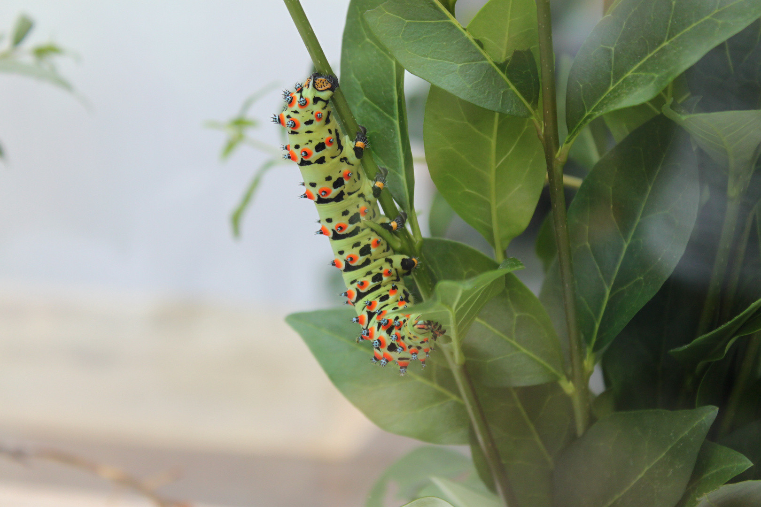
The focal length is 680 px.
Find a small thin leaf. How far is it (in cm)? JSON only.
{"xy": [250, 196], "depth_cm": 15.6}
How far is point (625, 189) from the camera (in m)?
0.09
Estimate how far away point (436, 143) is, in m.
0.10
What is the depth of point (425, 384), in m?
0.11
